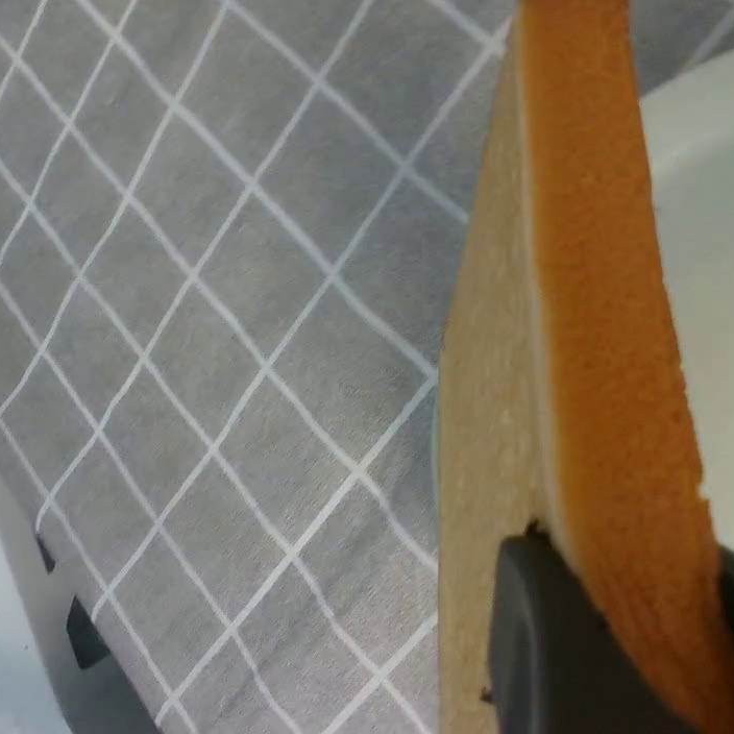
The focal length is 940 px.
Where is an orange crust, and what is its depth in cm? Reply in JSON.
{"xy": [631, 518], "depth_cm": 10.2}
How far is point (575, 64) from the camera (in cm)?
13.8
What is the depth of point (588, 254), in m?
0.121
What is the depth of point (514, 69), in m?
0.143
